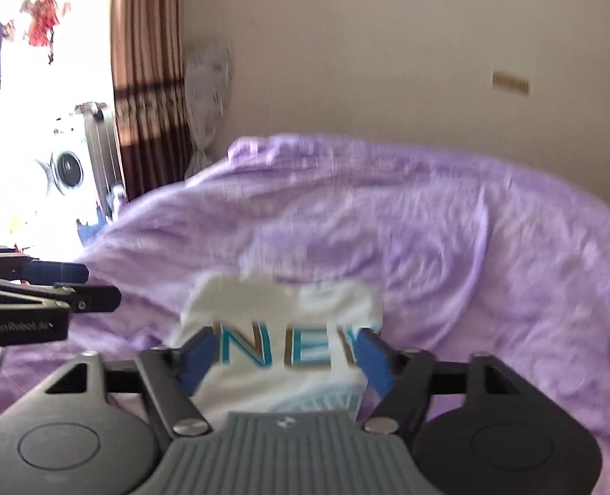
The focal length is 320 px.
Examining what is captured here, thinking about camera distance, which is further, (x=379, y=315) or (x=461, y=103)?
(x=461, y=103)

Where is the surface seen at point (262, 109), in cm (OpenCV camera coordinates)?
(-27.9, -94.8, 207.6)

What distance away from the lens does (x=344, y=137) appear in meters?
2.02

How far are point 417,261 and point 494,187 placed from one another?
2.004 ft

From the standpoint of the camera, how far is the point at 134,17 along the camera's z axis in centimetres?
128.3

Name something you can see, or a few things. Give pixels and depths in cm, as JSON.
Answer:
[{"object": "white washing machine", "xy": [66, 169], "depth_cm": 187.9}]

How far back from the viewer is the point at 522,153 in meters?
1.69

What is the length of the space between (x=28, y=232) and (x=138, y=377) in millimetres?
3041

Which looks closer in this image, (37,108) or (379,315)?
(379,315)

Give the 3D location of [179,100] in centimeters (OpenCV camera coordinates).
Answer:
(-81.7, -98.2, 187.9)

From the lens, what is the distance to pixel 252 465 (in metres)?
0.04

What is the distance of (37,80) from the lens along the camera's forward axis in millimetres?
1706

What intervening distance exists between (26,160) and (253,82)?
1.89 meters

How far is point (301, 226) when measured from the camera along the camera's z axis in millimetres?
688

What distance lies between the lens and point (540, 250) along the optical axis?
23.27 inches

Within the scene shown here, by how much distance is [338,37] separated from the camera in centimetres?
173.0

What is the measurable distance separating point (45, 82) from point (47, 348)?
279.5 centimetres

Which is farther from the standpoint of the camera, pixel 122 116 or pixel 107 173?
pixel 107 173
